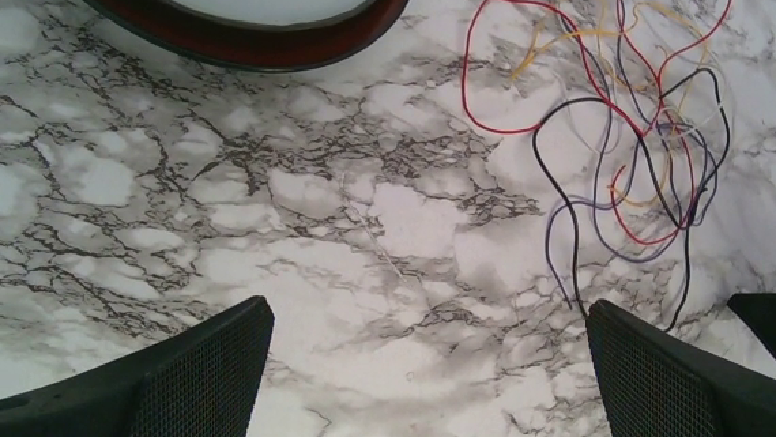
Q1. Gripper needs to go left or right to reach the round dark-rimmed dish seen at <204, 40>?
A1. left

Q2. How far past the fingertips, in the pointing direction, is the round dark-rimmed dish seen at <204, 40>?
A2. approximately 5 inches

